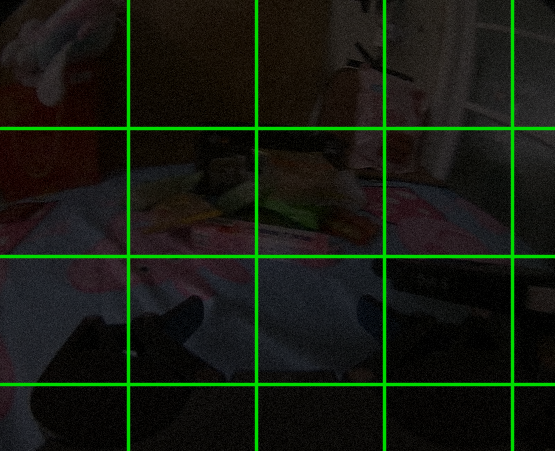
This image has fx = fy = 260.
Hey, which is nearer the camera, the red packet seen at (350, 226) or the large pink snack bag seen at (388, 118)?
The red packet.
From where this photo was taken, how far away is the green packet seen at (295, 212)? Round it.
24 cm.
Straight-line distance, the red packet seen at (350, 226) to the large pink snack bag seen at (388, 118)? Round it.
34 cm.
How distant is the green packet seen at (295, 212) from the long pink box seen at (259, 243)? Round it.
5 cm.
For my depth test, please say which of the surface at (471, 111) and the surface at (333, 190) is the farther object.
The surface at (471, 111).
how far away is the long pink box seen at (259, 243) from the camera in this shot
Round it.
21 cm.
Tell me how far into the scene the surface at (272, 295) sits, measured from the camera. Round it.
18 cm.
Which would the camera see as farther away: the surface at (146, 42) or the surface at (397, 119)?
The surface at (397, 119).
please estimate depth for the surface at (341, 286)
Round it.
20 cm.
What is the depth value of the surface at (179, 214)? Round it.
20 cm.
